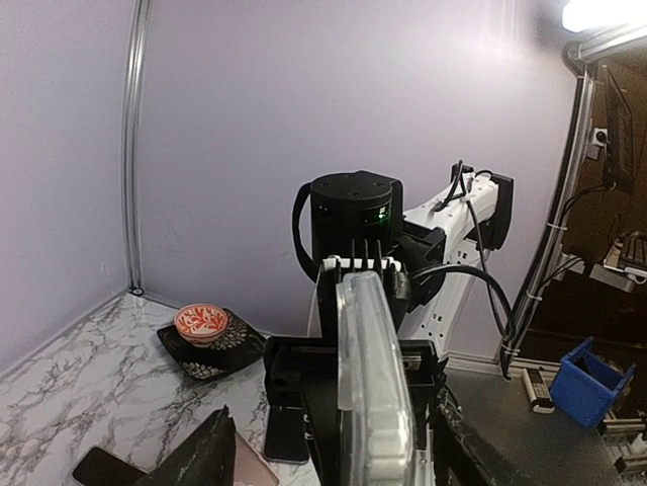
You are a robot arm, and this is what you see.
[request] Can you tell how far the spot at <487, 205> is from the camera in cm?
[reply] Around 42.0cm.
[request] Identify whichever of the spot at <255, 31> and the spot at <73, 374> lies farther from the camera.
[reply] The spot at <255, 31>.
[request] I'd like the distance from the camera to the spot at <141, 305>. Use cm.
[reply] Around 77.9cm.
[request] Tell me how far it is between the spot at <570, 17> and the spot at <76, 343>. Use cm.
[reply] Around 123.8cm.
[request] What depth does the camera see the spot at <76, 343> at in cm?
[reply] Around 58.8cm.
[request] Determine whether the spot at <267, 178> is positioned at a distance of less than 40cm from the camera.
[reply] No.
[request] Give the 3D distance separating the spot at <487, 205> and the spot at <255, 31>. Use cm.
[reply] Around 59.4cm.
[request] What's the distance to the spot at <570, 17> from the camera position in cm?
[reply] Around 45.1cm.
